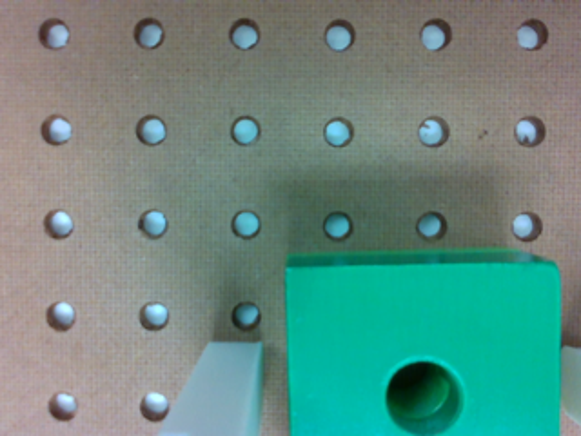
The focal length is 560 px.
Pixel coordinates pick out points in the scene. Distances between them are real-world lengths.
The Euclidean distance from the spot at pixel (11, 166) to the spot at pixel (108, 102) measures 3.1 centimetres.
The spot at pixel (113, 82) lies at a distance from the spot at pixel (356, 51) of about 6.5 centimetres.
The range from the camera to the spot at pixel (467, 253) is 14.4 centimetres.
The range from the camera to the spot at pixel (108, 102) is 15.0 centimetres.
